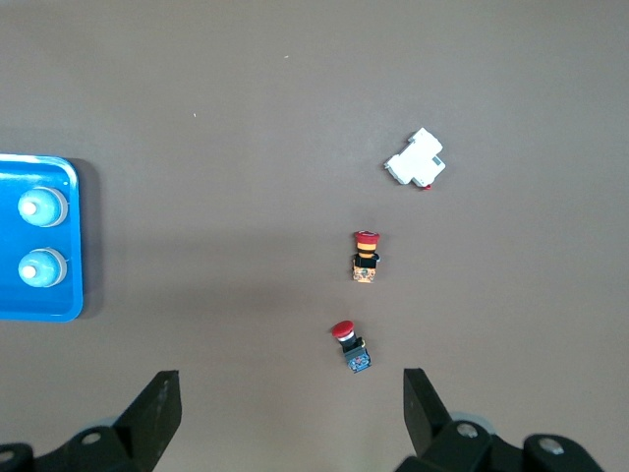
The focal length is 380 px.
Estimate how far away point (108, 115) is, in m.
0.590
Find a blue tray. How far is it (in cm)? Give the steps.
Position in the image: (57, 304)
Endpoints: (41, 156), (41, 321)
Size in the image = 321 − 156 = 165 px
Real size ≈ 26.2 cm
Distance = focal length × real size ÷ size in the image = 380 × 26.2 ÷ 165 = 60.3 cm
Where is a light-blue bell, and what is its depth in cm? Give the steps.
Position in the image: (42, 206)
Endpoints: (42, 187), (42, 226)
Size in the image = 226 − 187 = 39 px
Real size ≈ 6.1 cm
Distance = focal length × real size ÷ size in the image = 380 × 6.1 ÷ 39 = 59.4 cm
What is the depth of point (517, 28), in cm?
55.9
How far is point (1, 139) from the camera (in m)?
0.599
